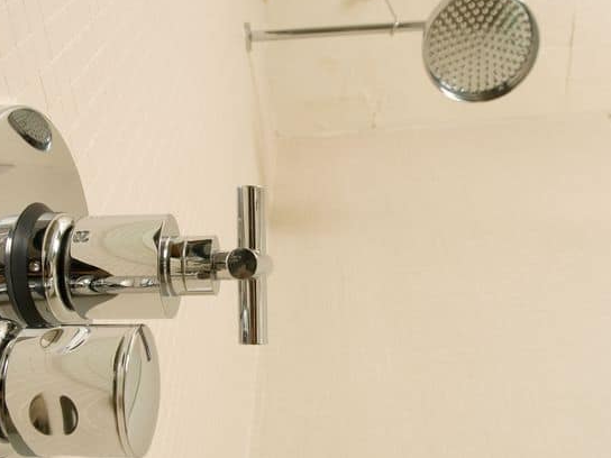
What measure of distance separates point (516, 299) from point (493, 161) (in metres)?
0.66

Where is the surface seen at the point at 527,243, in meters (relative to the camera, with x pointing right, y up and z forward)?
(0.50, -0.03, 1.72)

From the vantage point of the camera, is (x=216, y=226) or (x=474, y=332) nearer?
(x=216, y=226)

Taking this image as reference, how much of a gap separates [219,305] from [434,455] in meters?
0.45

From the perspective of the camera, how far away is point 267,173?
197cm

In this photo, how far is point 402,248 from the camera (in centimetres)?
173

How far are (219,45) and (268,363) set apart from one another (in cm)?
60

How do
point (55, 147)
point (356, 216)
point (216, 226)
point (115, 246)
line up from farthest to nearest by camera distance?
point (356, 216) > point (216, 226) > point (55, 147) > point (115, 246)

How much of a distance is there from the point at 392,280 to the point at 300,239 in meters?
0.27

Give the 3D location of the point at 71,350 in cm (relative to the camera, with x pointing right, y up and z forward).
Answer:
(-7, -4, 23)

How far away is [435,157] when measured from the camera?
7.05 feet

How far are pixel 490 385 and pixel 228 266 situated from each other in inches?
43.3

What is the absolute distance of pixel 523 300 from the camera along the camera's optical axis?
1.54m

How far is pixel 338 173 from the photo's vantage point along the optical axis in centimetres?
211

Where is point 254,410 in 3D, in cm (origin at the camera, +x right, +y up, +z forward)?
(-9, -32, 132)

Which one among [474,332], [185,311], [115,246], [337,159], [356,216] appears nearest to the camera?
[115,246]

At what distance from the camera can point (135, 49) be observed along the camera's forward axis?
637mm

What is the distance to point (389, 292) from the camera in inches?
62.5

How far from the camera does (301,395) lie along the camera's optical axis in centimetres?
135

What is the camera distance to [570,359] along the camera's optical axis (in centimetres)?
138

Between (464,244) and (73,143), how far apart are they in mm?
1370

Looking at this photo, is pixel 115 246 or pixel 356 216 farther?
pixel 356 216

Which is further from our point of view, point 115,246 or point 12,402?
point 115,246
